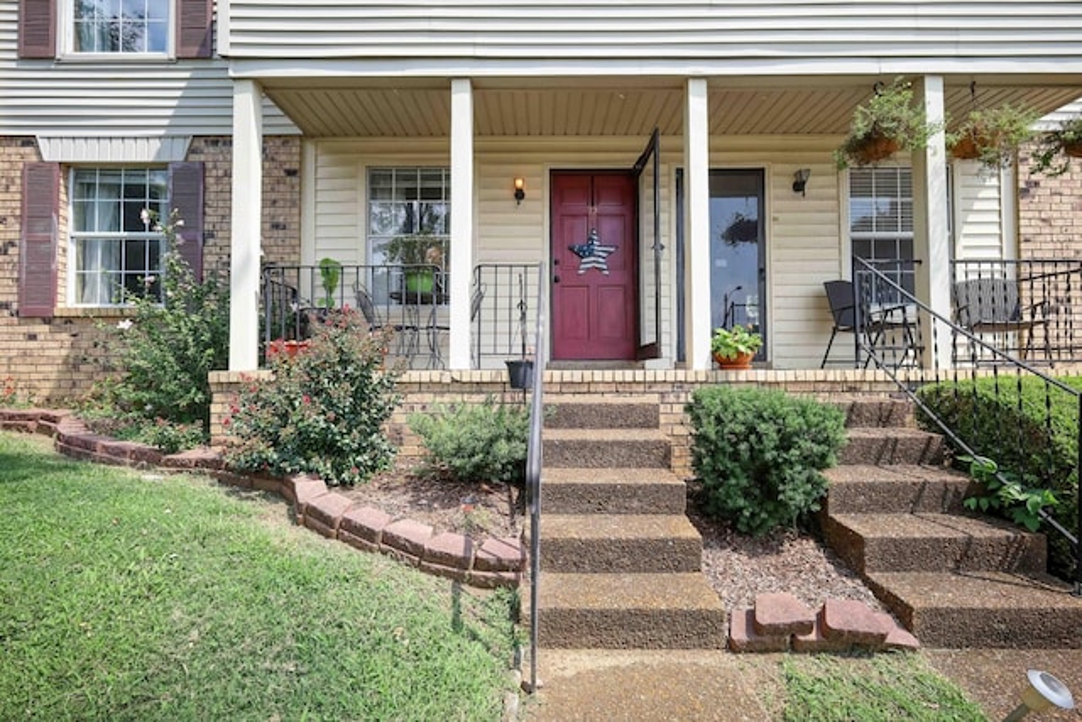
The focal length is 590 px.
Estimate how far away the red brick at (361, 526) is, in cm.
291.6
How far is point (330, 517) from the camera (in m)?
3.08
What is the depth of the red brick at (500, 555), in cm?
265.2
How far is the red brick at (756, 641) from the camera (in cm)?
234.0
